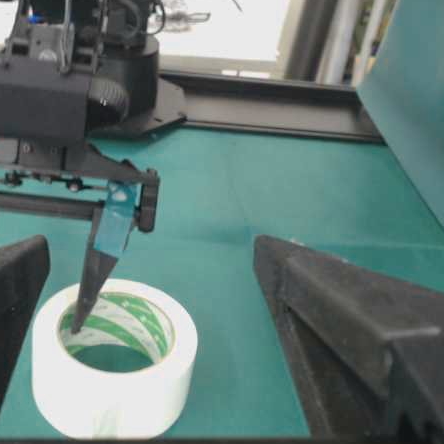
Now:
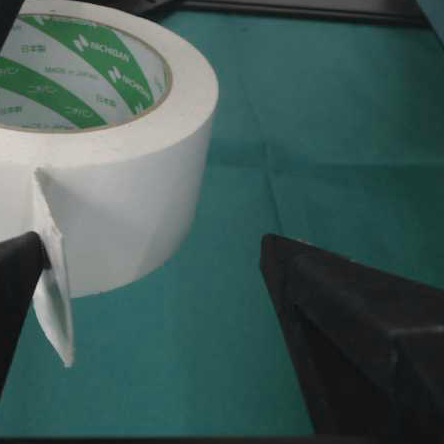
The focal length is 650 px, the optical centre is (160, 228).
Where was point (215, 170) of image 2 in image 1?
[208, 244]
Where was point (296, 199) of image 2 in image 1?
hidden
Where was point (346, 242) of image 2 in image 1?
hidden
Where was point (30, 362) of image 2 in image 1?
hidden
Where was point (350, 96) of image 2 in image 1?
[319, 194]
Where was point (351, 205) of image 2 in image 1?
hidden
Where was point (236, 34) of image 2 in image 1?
[227, 147]
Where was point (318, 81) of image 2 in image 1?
[293, 183]
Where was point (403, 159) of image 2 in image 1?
[360, 241]
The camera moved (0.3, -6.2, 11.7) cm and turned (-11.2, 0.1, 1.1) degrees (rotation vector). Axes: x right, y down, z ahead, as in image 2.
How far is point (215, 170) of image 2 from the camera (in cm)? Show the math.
Match in image 1: (208, 244)
Lens distortion: small
Corrected for the turn = (208, 244) rotated by (11.2, -0.1, -1.1) degrees = (207, 115)
Parallax in y = 115 - 170 = -55 px
Pixels from centre = 115 - 228 = -113 px
Depth = (focal length * move down - pixels from centre * move ahead) / parallax = (650 * (-6.2) - (-113) * 11.7) / (-55) = (-4030 - (-1322.1)) / (-55) = -2707.9 / (-55) = 49.2 cm
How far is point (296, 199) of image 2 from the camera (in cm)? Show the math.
Match in image 1: hidden, so can't triangulate
Depth by eye: about 47.3 cm
